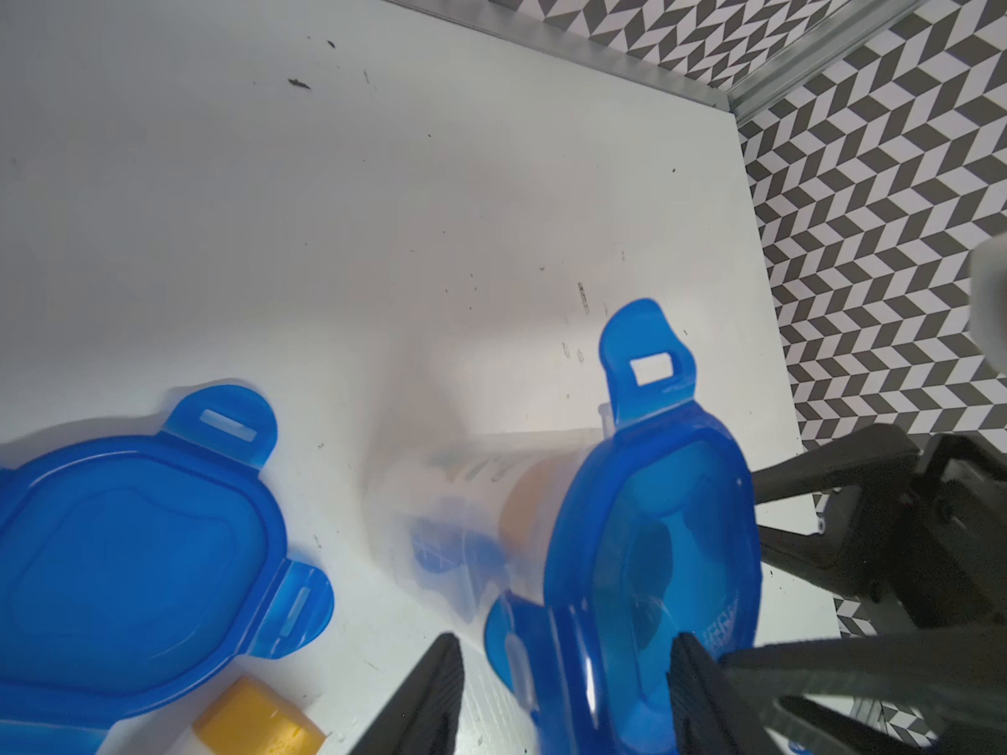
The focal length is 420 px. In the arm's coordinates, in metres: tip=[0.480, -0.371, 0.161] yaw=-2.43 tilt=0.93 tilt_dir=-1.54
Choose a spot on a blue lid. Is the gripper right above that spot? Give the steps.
Blue lid: pixel (109, 572)
Where the gripper would land: (548, 644)
Offset right in the image ≈ -0.083 m
Offset up in the image ≈ 0.007 m
Image right, in the arm's axes = (cos(yaw), sin(yaw)) = (cos(-2.43), sin(-2.43)) = (-0.757, -0.653)
Image up, in the arm's axes = (-sin(yaw), cos(yaw)) = (0.653, -0.757)
Move = offset right * image right + offset up * image up = -0.083 * (-0.757, -0.653) + 0.007 * (0.653, -0.757) = (0.067, 0.049) m
Goal = tip + move = (0.480, -0.371) + (0.067, 0.049) = (0.547, -0.322) m
Length of the move = sqrt(0.067^2 + 0.049^2) = 0.083 m
Lined up (within 0.02 m)? 0.083 >= 0.02, so no
